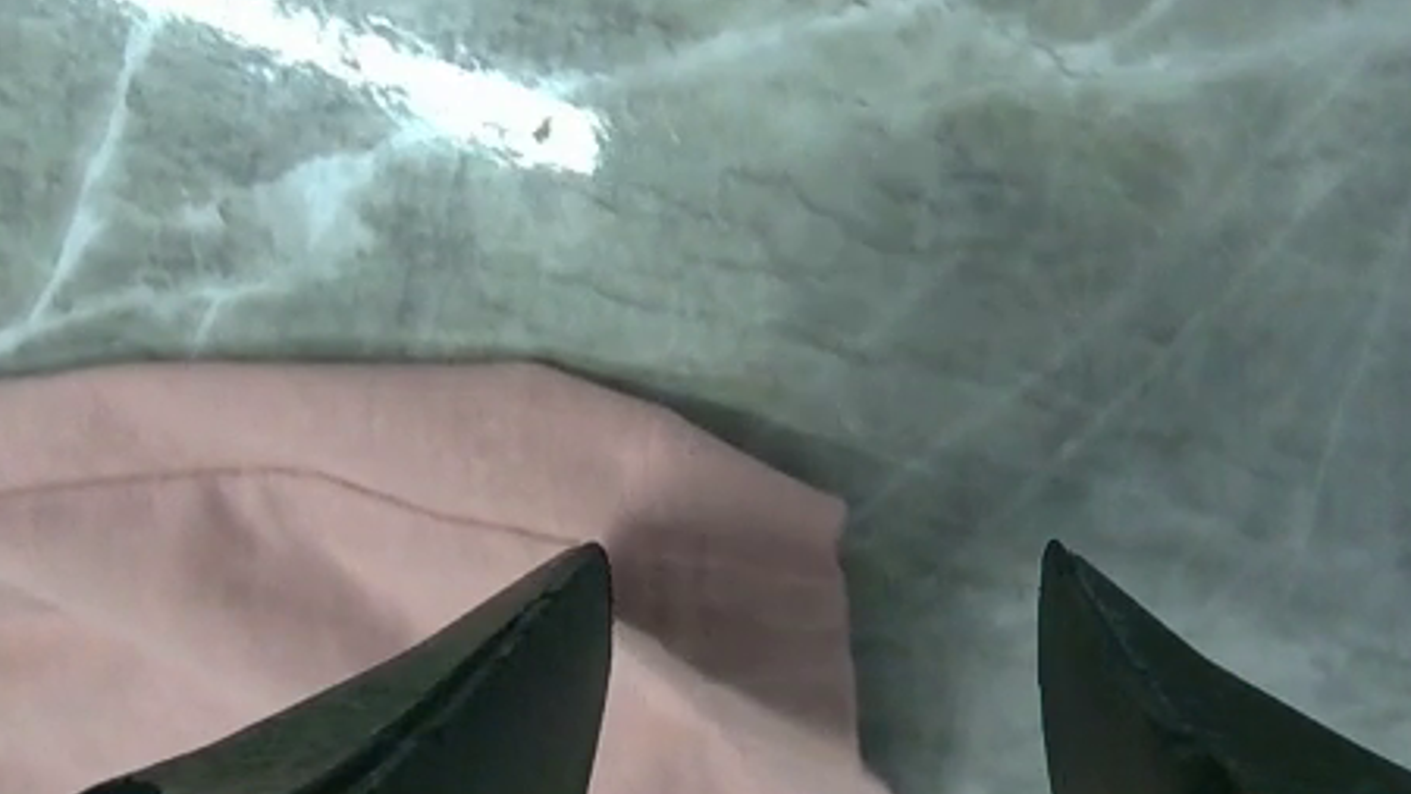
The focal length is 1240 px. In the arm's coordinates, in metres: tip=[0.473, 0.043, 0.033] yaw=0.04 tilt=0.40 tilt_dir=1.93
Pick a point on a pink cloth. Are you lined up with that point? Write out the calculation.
Pink cloth: pixel (101, 566)
Where the gripper would land: (839, 509)
Error right in the picture ≈ -0.107 m
Error up in the picture ≈ -0.014 m
Picture right, in the arm's axes = (cos(yaw), sin(yaw)) = (cos(0.04), sin(0.04)) = (0.999, 0.040)
Picture up, in the arm's axes = (-sin(yaw), cos(yaw)) = (-0.040, 0.999)
Move = error right · picture right + error up · picture up = -0.107 · (0.999, 0.040) + (-0.014) · (-0.040, 0.999) = (-0.106, -0.018) m
Target = tip + move = (0.473, 0.043) + (-0.106, -0.018) = (0.367, 0.025) m
Length of the move = √((-0.106)² + (-0.018)²) = 0.108 m
Lined up (within 0.02 m)? 0.108 ≥ 0.02, so no
